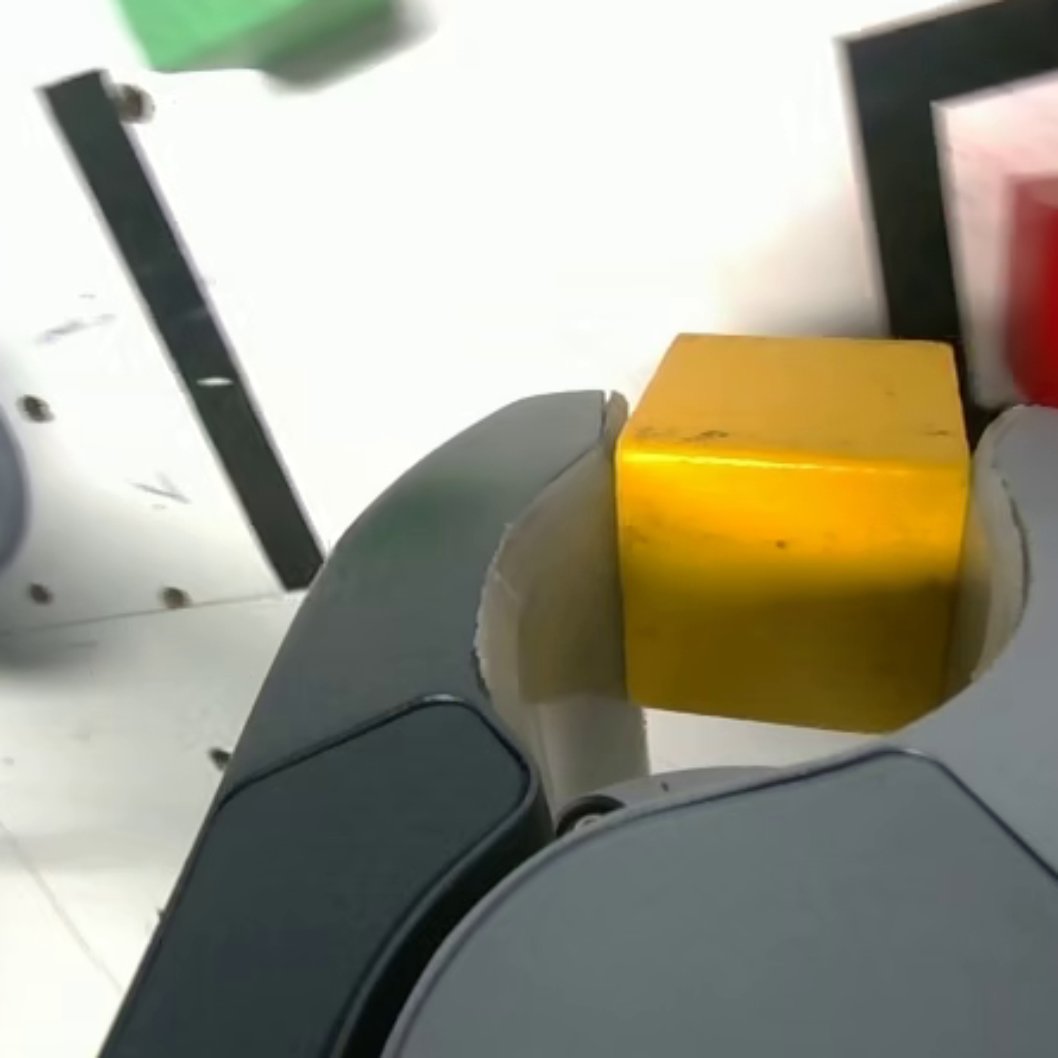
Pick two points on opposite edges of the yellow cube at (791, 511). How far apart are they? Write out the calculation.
Physical span ≈ 5.3 cm
Endpoints: (785, 724), (796, 339)
Span in the image = sqrt((796 - 785)^2 + (724 - 339)^2) = 385 px
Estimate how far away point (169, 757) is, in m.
0.331
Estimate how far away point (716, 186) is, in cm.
21.3
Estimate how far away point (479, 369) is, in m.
0.243
